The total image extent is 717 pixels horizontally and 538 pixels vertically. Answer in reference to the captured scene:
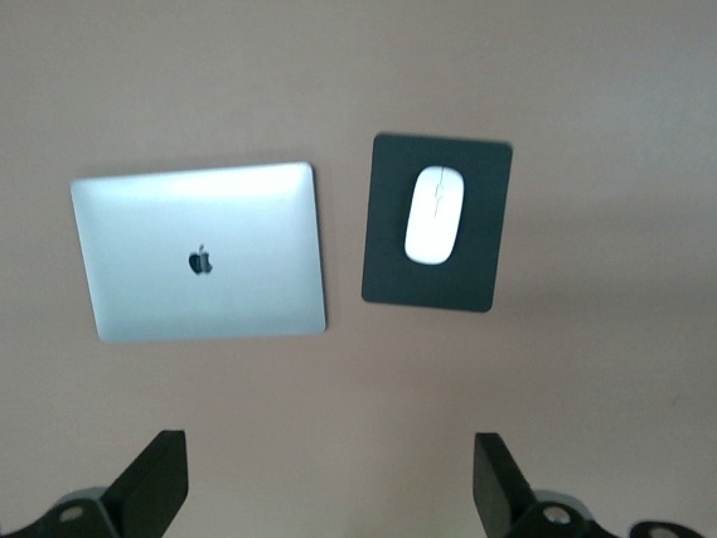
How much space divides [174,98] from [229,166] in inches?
4.04

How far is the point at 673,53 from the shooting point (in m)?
0.544

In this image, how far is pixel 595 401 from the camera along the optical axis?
63.3 centimetres

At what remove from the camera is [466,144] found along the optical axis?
22.69 inches

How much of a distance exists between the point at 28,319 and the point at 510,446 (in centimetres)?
67.3

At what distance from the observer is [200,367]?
655 mm

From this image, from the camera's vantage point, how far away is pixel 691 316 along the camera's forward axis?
603 millimetres

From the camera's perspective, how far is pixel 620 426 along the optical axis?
638mm

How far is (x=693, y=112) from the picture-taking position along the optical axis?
1.823 ft

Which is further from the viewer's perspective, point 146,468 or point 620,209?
point 620,209

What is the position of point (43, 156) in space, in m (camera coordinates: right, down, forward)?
(-0.395, -0.141, 0.609)

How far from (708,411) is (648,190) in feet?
0.997

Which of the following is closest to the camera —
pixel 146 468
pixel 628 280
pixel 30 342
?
pixel 146 468

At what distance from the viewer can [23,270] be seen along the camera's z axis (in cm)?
64.1

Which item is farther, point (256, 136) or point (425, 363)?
point (425, 363)

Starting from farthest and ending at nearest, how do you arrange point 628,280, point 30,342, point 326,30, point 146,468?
point 30,342 → point 628,280 → point 326,30 → point 146,468

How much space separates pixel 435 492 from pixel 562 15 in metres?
0.620

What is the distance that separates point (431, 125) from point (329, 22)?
0.166 meters

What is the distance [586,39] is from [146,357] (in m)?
0.670

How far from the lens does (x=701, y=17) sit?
536 mm

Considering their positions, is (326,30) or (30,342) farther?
(30,342)

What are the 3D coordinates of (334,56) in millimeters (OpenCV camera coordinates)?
(-28, -247, 565)

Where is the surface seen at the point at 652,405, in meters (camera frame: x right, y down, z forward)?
(0.383, 0.178, 0.629)
